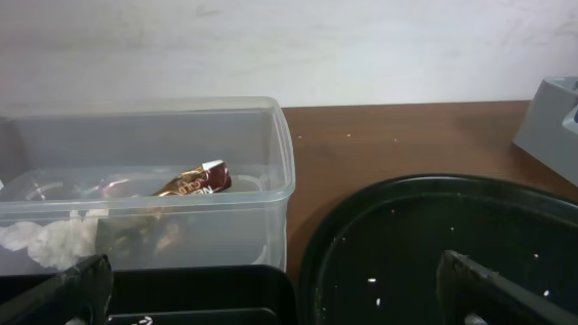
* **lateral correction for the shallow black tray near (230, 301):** Left.
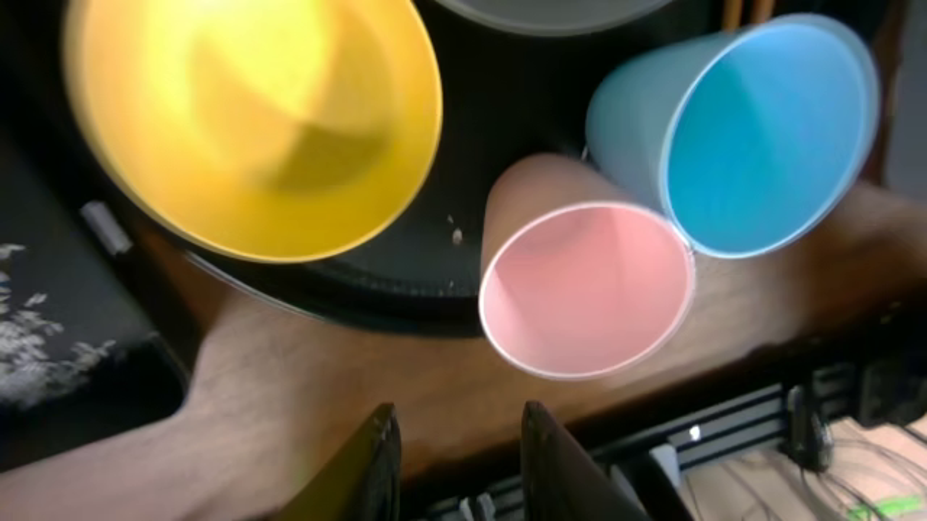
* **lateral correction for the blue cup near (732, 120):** Right.
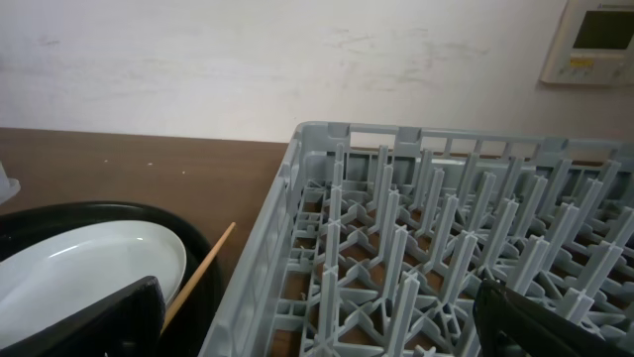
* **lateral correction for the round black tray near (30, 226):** Left.
